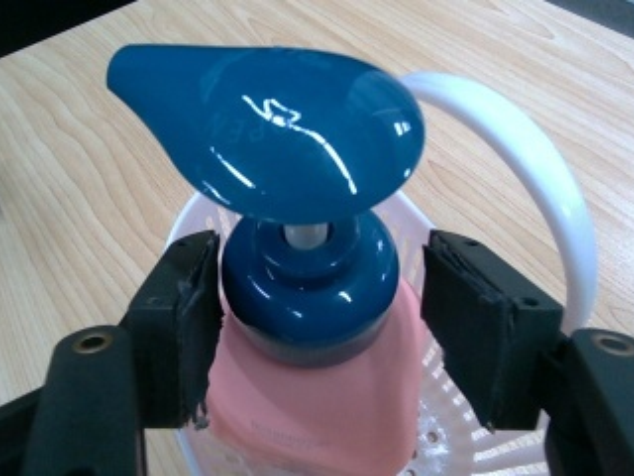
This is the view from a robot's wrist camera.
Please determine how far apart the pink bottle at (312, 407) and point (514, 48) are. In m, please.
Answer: 0.340 meters
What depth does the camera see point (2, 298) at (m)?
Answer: 0.229 meters
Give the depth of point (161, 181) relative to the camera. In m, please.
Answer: 0.274 meters
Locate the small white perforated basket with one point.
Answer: (520, 157)
